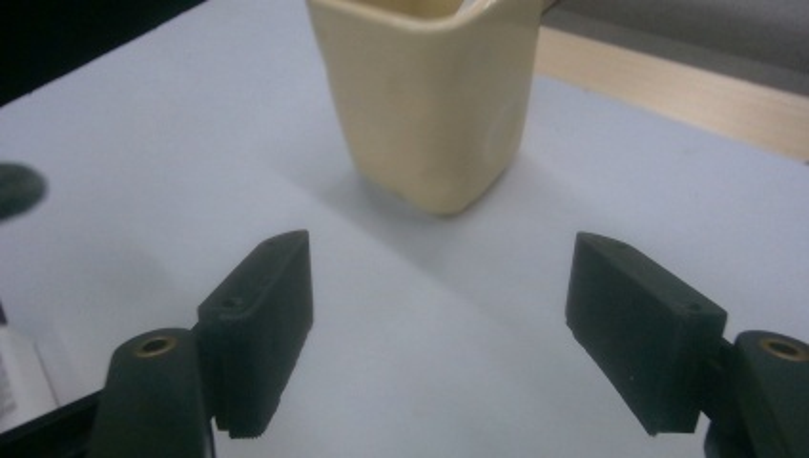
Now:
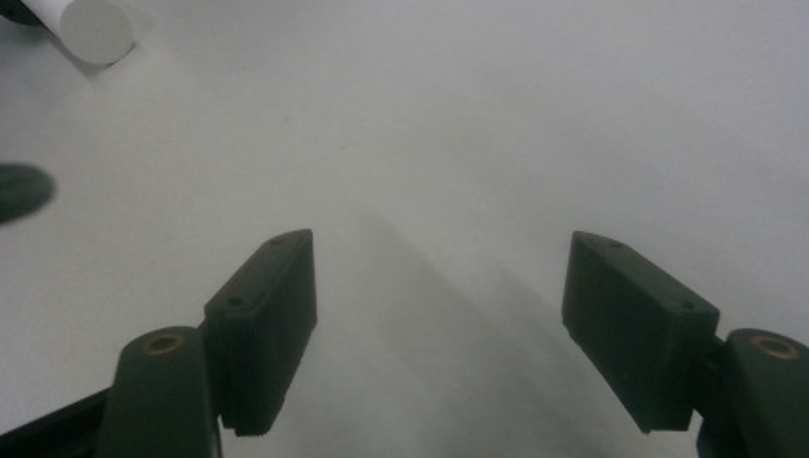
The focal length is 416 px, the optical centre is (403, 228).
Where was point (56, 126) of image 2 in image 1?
out of view
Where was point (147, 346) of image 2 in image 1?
on the gripper
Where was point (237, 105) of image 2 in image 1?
out of view
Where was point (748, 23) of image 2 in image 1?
hidden
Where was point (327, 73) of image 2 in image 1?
out of view
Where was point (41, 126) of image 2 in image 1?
out of view
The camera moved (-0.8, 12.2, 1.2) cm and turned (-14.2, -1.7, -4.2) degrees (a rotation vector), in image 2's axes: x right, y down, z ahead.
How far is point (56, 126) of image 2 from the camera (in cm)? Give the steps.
In image 1: out of view, so can't triangulate
Estimated depth ≈ 16.8 cm
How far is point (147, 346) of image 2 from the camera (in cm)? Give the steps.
In image 1: it moves with the camera, so can't triangulate
Estimated depth ≈ 6.3 cm
